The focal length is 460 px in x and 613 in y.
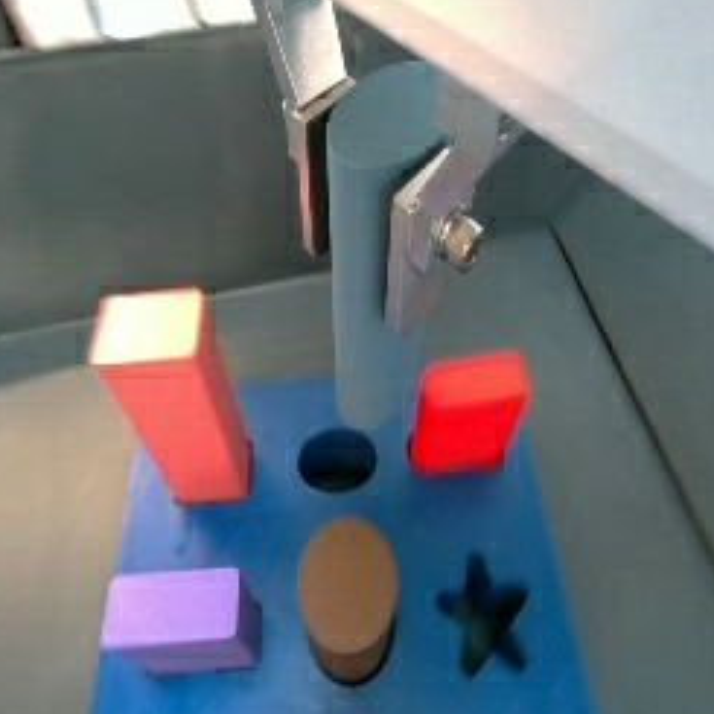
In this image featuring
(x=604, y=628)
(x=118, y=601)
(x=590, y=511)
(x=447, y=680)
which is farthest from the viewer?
(x=590, y=511)

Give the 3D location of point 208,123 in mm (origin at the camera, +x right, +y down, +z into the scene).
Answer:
(-105, -124, 317)

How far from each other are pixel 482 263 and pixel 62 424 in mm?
347

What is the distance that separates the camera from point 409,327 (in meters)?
0.146

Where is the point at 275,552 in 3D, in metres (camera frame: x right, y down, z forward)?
(-0.043, 0.077, 0.238)

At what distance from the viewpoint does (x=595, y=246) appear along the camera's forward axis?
1.239 ft

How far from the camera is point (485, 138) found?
10.0 centimetres

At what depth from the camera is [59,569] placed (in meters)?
0.280

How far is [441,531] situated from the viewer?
24.3 centimetres

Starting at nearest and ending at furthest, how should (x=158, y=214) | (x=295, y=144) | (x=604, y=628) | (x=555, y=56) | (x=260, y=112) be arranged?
(x=555, y=56) → (x=295, y=144) → (x=604, y=628) → (x=260, y=112) → (x=158, y=214)

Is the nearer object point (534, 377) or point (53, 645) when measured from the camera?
point (53, 645)

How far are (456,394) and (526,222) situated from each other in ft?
0.774

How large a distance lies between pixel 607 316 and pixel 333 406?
0.232 metres

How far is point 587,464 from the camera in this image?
0.314 metres

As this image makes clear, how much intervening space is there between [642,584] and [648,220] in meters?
0.199

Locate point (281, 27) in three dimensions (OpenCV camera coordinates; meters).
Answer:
(-0.021, -0.067, 0.122)

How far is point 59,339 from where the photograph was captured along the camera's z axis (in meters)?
0.360

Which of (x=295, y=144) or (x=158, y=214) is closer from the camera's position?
(x=295, y=144)

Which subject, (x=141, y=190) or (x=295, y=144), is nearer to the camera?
(x=295, y=144)

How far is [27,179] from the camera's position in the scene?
31.0 centimetres

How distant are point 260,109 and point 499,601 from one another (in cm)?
27.9

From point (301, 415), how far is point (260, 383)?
0.032 m

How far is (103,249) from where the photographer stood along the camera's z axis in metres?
0.346
